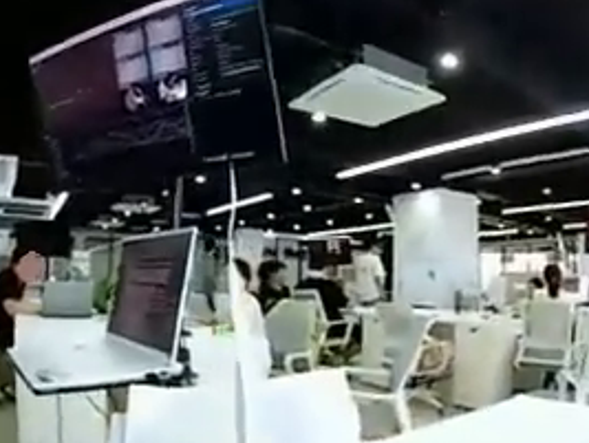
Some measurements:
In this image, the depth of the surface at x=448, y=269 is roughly 5.30 m.
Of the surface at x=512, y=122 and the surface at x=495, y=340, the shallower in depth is the surface at x=495, y=340.
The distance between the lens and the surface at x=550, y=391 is 3.34 m.
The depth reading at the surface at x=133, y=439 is 0.38 m.
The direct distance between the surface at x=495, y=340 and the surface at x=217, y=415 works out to 3.55 m.
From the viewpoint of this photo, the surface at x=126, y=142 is 0.90 m away.
